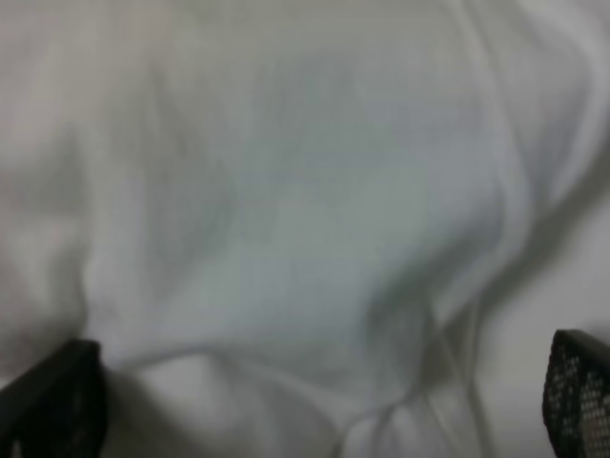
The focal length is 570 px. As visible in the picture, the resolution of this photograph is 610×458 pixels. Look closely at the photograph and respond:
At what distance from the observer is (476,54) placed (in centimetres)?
13.0

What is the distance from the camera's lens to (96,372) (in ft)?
0.375

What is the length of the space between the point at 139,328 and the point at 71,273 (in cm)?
1.9

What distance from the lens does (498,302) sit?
0.136m

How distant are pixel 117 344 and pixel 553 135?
10.5cm

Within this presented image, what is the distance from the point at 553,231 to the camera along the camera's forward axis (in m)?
0.133

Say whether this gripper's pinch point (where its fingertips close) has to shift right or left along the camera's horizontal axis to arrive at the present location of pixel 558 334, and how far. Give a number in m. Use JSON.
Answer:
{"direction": "right", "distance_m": 0.046}

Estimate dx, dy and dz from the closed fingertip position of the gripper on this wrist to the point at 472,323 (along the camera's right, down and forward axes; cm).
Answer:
(3.5, -0.9, 1.5)

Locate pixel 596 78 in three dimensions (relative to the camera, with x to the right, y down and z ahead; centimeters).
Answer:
(6.6, -3.5, 13.0)

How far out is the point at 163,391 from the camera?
0.120 meters

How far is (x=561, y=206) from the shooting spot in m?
0.133

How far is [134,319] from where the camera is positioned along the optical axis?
0.393 ft

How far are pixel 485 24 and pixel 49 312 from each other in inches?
4.49

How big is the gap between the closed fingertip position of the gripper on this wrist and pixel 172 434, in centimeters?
3.4

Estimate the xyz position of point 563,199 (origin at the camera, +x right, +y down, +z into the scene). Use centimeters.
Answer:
(6.0, -0.8, 13.2)

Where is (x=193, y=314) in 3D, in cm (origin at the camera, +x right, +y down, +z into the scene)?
(-2.3, 1.7, 12.0)

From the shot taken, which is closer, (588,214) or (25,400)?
(25,400)

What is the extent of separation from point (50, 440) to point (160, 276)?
3.8 cm

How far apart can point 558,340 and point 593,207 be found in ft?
0.118

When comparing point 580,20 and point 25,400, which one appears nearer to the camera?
point 25,400

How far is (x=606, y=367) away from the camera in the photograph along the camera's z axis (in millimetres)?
100

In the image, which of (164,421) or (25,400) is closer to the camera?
(25,400)

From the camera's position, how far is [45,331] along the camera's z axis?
0.120m
